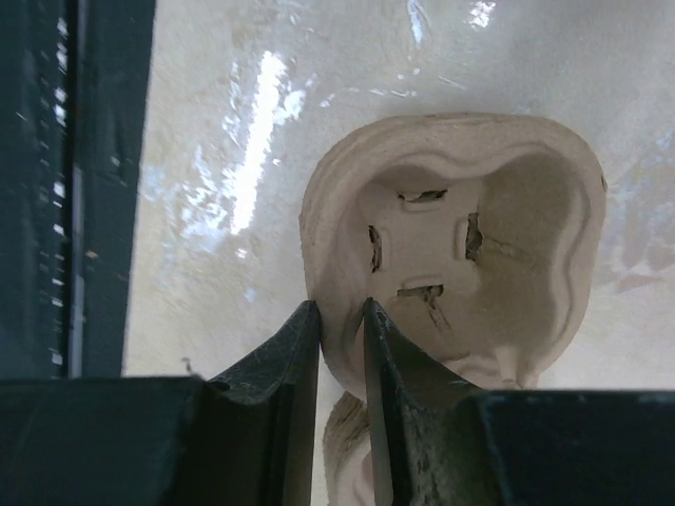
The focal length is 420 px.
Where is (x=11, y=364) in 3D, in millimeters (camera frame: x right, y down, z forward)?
(-217, 68, 266)

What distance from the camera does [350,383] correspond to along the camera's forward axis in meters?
0.16

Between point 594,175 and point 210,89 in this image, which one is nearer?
point 594,175

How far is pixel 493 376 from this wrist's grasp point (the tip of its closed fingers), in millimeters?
74

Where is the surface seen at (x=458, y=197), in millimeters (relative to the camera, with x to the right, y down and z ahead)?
(49, -27, 180)

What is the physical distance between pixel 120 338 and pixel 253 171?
142 millimetres

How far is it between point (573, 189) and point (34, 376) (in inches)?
12.90

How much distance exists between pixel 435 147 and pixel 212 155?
13.1 centimetres

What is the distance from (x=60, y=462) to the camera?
0.099 ft

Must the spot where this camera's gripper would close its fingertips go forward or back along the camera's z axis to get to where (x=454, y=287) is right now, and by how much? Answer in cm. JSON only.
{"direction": "forward", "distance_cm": 4.5}

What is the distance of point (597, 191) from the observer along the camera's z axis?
14.8 cm

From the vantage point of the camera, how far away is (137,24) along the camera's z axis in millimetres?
198

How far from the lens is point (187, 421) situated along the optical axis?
0.03m

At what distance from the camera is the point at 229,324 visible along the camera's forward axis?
0.824 feet

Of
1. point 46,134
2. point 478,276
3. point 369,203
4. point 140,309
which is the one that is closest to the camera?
point 369,203

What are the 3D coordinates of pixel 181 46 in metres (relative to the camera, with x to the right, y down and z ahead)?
(-0.080, -0.103, 0.199)

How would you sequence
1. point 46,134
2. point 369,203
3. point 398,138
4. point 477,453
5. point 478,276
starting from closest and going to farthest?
point 477,453 < point 398,138 < point 369,203 < point 478,276 < point 46,134

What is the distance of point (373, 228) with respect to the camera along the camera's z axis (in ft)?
0.58

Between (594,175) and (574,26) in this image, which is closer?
(594,175)

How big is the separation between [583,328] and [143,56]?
27.7 cm

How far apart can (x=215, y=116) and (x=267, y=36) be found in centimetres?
4.6

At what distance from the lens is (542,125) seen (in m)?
0.14

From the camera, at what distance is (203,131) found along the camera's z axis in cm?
21.2

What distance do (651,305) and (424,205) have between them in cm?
15.4

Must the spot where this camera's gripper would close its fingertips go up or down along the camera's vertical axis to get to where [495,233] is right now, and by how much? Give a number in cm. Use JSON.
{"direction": "up", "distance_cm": 2.9}

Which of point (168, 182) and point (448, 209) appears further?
point (168, 182)

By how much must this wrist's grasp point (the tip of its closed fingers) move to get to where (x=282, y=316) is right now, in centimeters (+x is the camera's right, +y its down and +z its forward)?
(-3.6, 1.6, 9.7)
